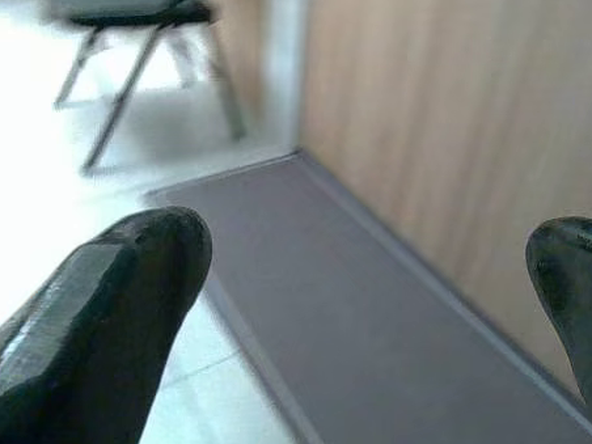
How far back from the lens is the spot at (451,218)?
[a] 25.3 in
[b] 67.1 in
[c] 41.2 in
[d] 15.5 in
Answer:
[c] 41.2 in
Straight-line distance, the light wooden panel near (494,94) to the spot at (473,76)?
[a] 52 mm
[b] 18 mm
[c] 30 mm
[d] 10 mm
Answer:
[a] 52 mm
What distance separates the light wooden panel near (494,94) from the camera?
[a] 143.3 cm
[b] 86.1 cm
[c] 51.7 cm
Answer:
[b] 86.1 cm
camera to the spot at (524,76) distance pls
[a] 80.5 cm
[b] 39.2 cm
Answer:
[a] 80.5 cm
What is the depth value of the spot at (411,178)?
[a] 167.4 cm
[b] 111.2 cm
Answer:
[b] 111.2 cm
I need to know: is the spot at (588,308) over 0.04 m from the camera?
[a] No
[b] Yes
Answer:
[b] Yes
